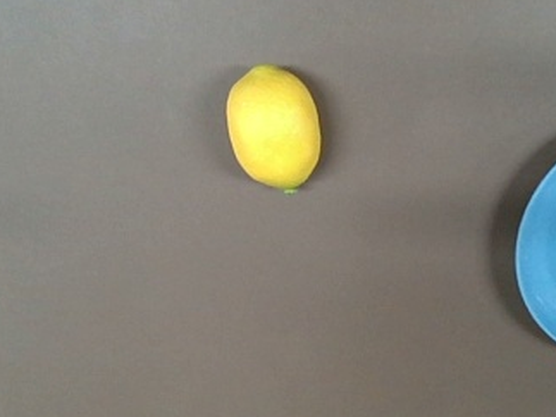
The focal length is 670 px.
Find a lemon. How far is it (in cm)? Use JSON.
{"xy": [271, 107], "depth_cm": 43.8}
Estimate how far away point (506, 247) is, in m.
0.528
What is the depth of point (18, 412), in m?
0.582
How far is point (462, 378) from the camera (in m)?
0.565
